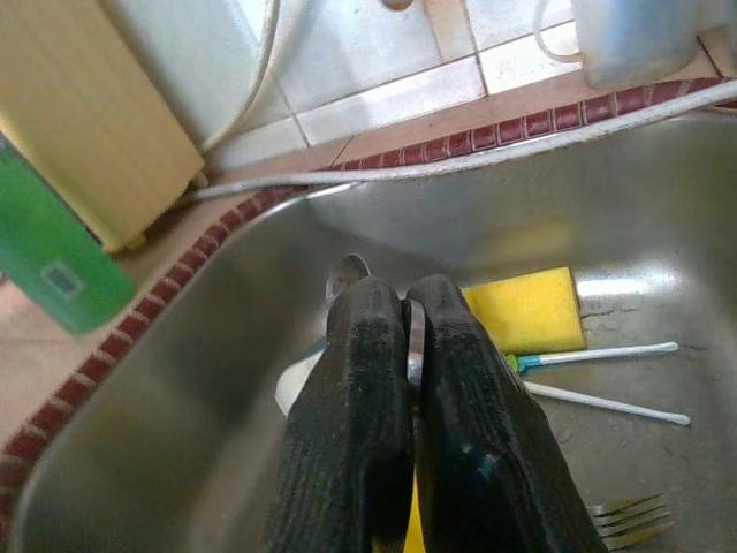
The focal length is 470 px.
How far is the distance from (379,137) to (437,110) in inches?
2.21

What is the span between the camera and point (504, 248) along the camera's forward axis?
0.37m

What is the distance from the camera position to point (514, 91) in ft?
1.22

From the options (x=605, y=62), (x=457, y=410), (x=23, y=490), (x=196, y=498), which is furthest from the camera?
(x=196, y=498)

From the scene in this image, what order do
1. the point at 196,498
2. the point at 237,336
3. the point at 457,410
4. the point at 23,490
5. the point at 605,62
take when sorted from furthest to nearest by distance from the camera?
1. the point at 237,336
2. the point at 196,498
3. the point at 605,62
4. the point at 23,490
5. the point at 457,410

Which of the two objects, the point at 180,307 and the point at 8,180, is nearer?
the point at 8,180

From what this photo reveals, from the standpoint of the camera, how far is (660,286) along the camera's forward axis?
1.086 feet

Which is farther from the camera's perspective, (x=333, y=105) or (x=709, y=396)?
(x=333, y=105)

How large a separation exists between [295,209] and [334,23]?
16.1 centimetres

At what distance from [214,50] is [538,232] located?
0.34 m

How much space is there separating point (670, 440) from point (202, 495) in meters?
0.32

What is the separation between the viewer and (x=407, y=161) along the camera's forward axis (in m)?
0.37

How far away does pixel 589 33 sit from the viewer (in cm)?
29.5

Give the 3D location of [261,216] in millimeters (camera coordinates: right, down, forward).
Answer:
(-96, -50, 420)

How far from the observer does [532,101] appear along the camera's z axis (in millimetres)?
345

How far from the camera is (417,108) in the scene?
41.6 cm

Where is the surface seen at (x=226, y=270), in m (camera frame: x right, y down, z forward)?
(-0.123, -0.001, 0.403)

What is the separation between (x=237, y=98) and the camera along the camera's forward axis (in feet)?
1.54

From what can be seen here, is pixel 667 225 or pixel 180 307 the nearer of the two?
pixel 667 225

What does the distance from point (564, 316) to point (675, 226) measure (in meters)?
0.09

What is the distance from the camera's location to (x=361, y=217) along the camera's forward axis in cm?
40.0

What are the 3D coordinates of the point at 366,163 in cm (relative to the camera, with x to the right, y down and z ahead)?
(-0.2, -9.0, 38.8)

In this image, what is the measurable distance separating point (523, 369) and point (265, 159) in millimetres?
336
